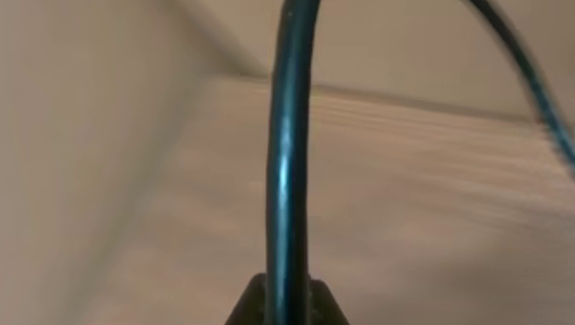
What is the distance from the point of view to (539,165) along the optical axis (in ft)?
1.010

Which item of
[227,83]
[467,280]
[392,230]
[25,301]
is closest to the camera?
[467,280]

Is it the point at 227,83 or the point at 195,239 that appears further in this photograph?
the point at 227,83

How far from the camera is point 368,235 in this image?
0.347 metres

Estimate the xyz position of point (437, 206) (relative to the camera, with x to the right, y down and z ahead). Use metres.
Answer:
(0.088, 0.025, 0.331)

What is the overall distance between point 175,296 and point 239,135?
12.8cm

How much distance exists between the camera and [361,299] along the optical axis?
13.07 inches

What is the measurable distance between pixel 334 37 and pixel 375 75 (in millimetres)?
41

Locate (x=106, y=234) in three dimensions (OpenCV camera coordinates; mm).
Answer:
(-141, 55, 448)

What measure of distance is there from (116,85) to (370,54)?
0.638 ft

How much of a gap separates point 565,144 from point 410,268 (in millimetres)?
110

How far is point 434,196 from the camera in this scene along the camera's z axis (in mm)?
335

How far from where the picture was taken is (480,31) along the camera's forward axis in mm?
273

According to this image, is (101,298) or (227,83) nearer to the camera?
(101,298)

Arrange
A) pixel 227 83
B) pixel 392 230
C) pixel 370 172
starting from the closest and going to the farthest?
pixel 392 230 < pixel 370 172 < pixel 227 83

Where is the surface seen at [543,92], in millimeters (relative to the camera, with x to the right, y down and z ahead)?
(137, -37, 295)

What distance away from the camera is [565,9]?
23.0 centimetres

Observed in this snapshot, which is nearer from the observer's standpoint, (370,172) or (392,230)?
(392,230)

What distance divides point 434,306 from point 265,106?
20.7cm

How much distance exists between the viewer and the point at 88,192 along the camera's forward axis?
42.7cm

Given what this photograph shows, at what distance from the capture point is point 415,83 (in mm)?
357

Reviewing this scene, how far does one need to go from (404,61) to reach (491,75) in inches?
2.11

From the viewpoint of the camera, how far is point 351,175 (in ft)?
1.224
